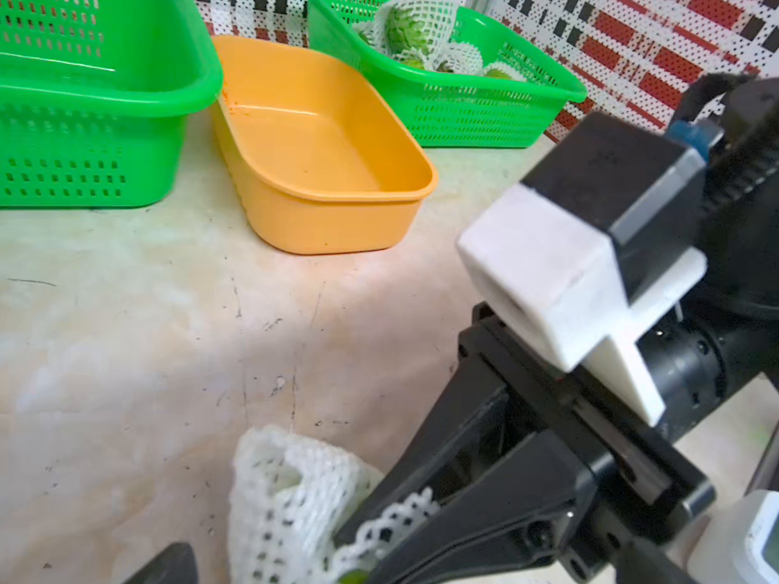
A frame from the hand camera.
fingertip distance (the orange tub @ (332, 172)) (mm) = 396
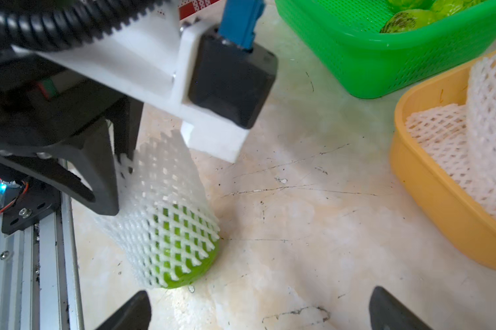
fingertip distance (the orange basket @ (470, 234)) (mm) = 176
